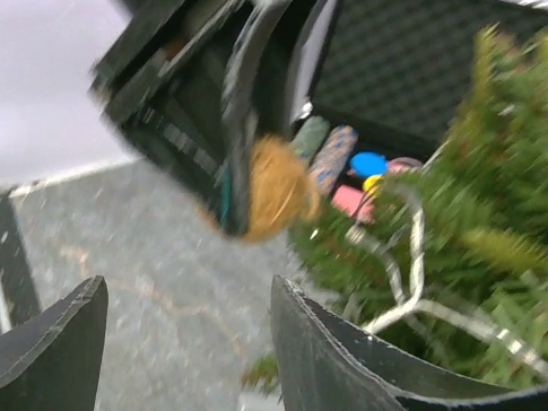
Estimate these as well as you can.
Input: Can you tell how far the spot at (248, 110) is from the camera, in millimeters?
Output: 202 mm.
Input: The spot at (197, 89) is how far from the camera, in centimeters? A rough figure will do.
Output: 20 cm.
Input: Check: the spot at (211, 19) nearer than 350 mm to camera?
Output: Yep.
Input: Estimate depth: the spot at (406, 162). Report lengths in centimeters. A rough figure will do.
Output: 75 cm.
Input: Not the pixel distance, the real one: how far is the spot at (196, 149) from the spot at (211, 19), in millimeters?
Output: 64 mm.
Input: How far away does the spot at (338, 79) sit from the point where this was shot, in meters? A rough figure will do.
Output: 0.78 m.
